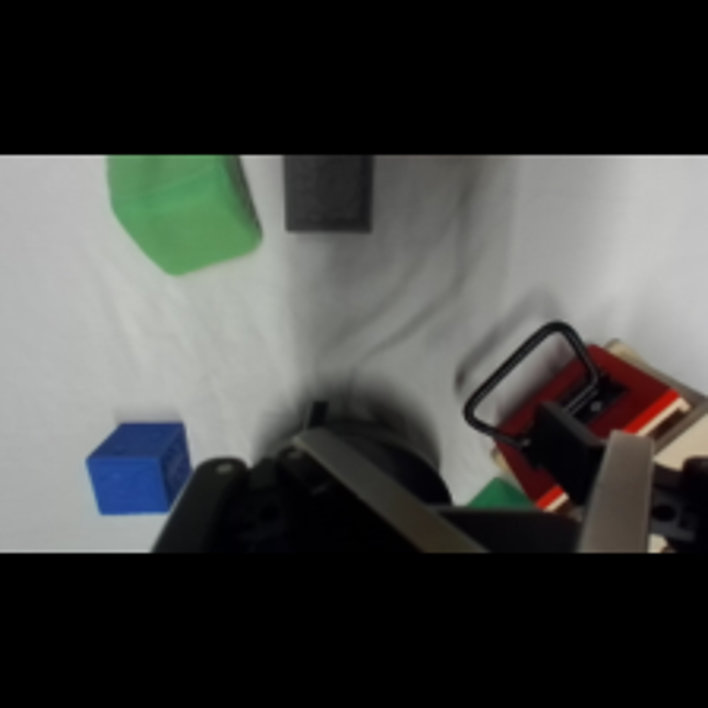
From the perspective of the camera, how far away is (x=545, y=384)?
341 mm

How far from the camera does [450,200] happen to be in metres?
0.288

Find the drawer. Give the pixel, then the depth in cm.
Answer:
(608, 418), 27.1 cm

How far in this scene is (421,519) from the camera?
0.077 m

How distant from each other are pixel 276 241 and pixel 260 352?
93mm

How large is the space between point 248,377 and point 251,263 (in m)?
0.098

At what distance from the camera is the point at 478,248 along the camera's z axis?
301 mm

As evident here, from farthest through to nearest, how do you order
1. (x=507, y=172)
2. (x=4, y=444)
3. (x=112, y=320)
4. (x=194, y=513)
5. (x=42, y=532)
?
(x=42, y=532)
(x=4, y=444)
(x=112, y=320)
(x=507, y=172)
(x=194, y=513)

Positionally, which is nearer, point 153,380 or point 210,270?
point 210,270

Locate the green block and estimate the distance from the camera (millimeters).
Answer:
[184, 207], 244 millimeters

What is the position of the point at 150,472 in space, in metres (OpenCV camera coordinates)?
(-0.163, 0.090, 0.303)

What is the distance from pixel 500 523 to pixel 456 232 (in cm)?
25.6

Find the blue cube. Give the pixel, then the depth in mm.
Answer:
(140, 469), 301 mm

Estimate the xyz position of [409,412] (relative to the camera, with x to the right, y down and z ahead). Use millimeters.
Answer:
(49, 49, 351)

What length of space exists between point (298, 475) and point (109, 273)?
0.285 m

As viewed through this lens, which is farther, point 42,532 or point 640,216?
point 42,532

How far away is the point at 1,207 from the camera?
0.280 meters

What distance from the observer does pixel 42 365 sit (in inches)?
12.75

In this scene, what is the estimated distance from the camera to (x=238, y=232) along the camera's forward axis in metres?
0.265

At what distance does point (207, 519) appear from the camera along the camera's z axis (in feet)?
0.273
